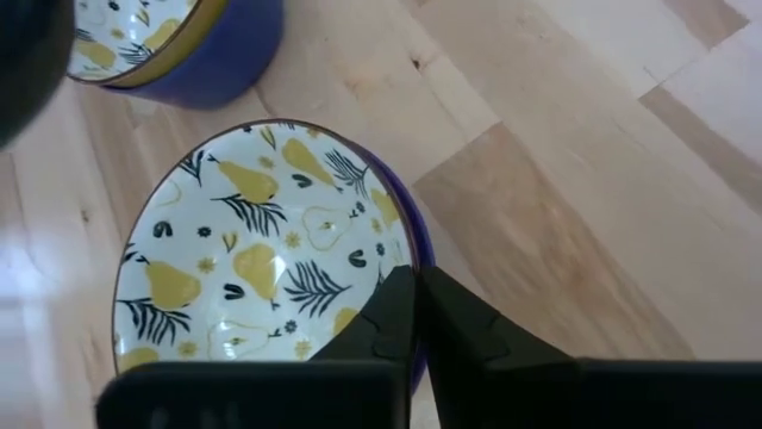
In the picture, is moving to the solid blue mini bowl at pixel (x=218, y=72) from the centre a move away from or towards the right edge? Away from.
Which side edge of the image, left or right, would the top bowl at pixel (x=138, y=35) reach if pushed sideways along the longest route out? Right.
